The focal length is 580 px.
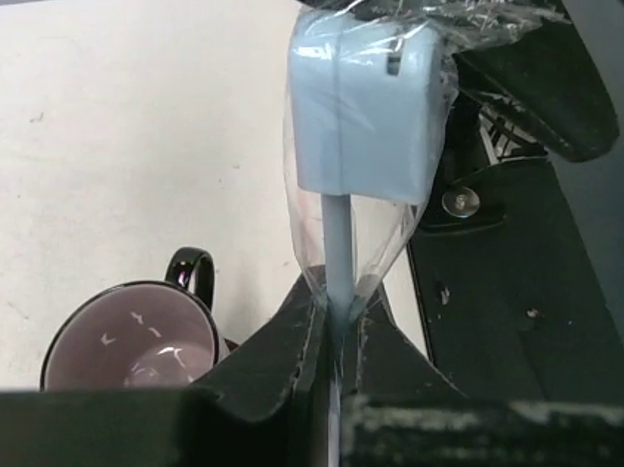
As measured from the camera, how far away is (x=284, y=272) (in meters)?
0.450

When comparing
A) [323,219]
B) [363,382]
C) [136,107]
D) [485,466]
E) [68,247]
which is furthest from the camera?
[136,107]

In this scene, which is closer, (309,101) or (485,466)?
(485,466)

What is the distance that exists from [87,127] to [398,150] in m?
0.518

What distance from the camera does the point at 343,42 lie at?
0.085m

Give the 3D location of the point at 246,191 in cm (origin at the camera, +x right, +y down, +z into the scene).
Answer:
(-5.4, -3.6, 49.4)

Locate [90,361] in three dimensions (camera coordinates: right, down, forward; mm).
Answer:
(-122, 71, 336)

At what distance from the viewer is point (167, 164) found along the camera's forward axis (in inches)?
20.37

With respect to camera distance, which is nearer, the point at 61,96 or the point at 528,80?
the point at 528,80

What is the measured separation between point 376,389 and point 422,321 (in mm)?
352

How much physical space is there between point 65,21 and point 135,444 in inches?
27.53

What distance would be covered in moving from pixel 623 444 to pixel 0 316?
1.618ft

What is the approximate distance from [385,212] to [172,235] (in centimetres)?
39.6

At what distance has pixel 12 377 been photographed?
427mm

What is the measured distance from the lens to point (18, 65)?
60.7cm

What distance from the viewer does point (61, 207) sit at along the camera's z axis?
0.503 m

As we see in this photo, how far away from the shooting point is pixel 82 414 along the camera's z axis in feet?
0.113

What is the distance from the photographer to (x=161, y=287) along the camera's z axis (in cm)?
32.2

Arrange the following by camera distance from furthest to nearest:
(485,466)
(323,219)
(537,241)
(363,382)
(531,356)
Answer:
(537,241)
(531,356)
(323,219)
(363,382)
(485,466)

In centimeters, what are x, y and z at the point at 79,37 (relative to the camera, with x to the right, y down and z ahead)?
(-24.2, -20.5, 62.2)

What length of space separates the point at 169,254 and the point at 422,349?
0.209 meters

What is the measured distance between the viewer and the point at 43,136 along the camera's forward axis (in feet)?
1.804

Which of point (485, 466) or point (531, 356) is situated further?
point (531, 356)
